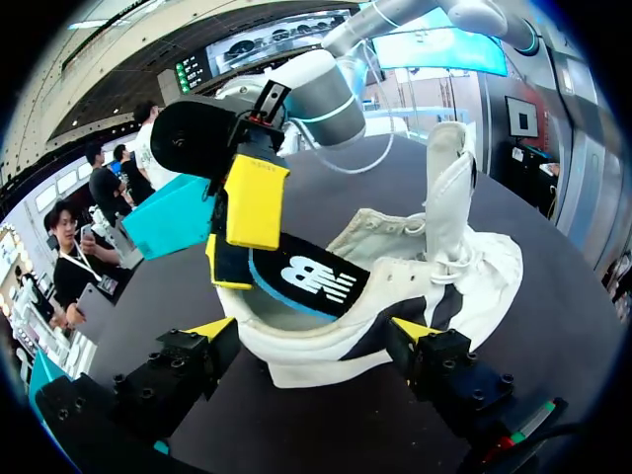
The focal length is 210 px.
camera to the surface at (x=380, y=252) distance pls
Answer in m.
About 0.16 m.

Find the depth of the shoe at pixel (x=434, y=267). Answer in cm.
I'd estimate 11 cm.

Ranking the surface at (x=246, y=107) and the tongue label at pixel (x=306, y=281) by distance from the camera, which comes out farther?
The surface at (x=246, y=107), it's more distant.

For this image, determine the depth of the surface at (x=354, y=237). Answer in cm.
Somewhere near 16 cm.

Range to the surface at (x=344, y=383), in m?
Estimated at 0.15 m.

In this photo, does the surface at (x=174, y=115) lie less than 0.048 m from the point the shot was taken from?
No.

